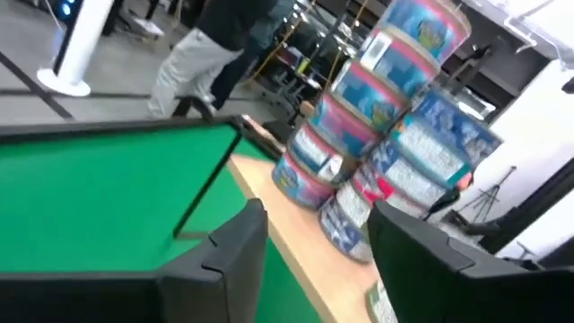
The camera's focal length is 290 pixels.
Looking through the camera, the surface at (560, 66) is about 377.0 centimetres away.
A string stretched from the surface at (560, 66) to the surface at (40, 66) would measure 558.7 centimetres.
Of the pair the surface at (330, 271) and the surface at (34, 112), the one farther out is the surface at (34, 112).
As far as I can tell, the surface at (352, 135) is 30.9 centimetres from the camera.
Looking through the camera, the surface at (40, 66) is about 197.1 centimetres away.
The range from the camera to the surface at (252, 298) is 8.1 centimetres.
Looking through the camera, the surface at (182, 144) is about 60.0 centimetres away.
